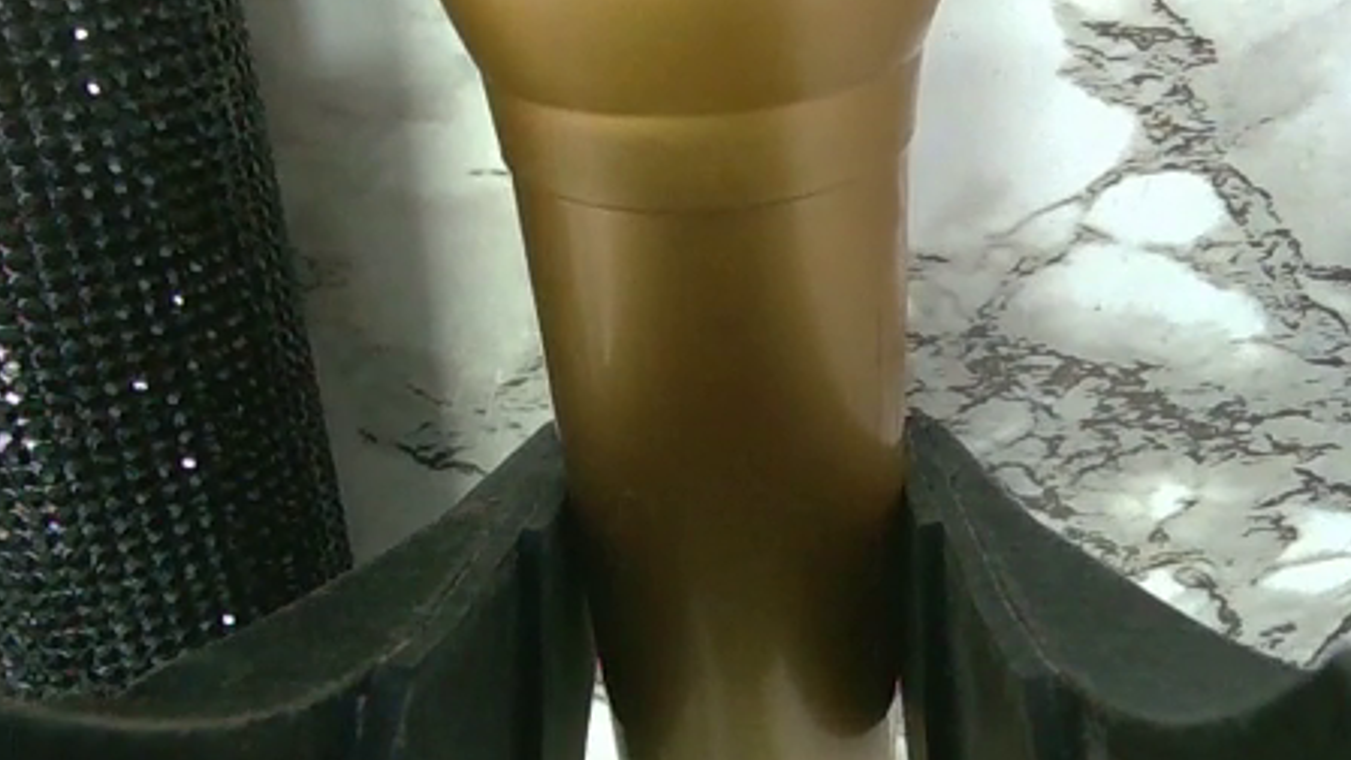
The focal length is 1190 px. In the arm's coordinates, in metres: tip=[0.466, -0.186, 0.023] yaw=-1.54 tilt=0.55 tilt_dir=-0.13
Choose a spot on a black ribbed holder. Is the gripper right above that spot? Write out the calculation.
Black ribbed holder: at (61, 266)
Where the gripper would land: (749, 446)
Gap right in the image ≈ -0.059 m
Gap up in the image ≈ 0.037 m
Image right, in the arm's axes = (cos(yaw), sin(yaw)) = (cos(-1.54), sin(-1.54)) = (0.031, -1.000)
Image up, in the arm's axes = (-sin(yaw), cos(yaw)) = (1.000, 0.031)
Move = gap right × image right + gap up × image up = -0.059 × (0.031, -1.000) + 0.037 × (1.000, 0.031) = (0.035, 0.060) m
New position = tip + move = (0.466, -0.186) + (0.035, 0.060) = (0.501, -0.126) m
Distance to move = √(0.035² + 0.060²) = 0.069 m
Lined up (within 0.02 m)? 0.069 ≥ 0.02, so no
